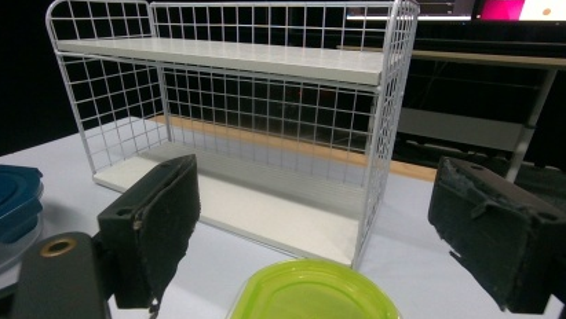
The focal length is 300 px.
Prompt: The surface at x=420, y=83 is how far from the camera?
Response: The camera is 212.4 cm from the surface at x=420, y=83.

Prompt: At which pixel can you see a yellow-green lid, and how far away, in centimetres? Answer "not visible" if you can't see it.
Response: x=313, y=292, 21.1 cm

Prompt: Give the depth of the surface at x=222, y=250 relative to the camera.
Response: It's about 32.7 cm away.

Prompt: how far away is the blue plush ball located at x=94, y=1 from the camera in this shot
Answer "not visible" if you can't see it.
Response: not visible

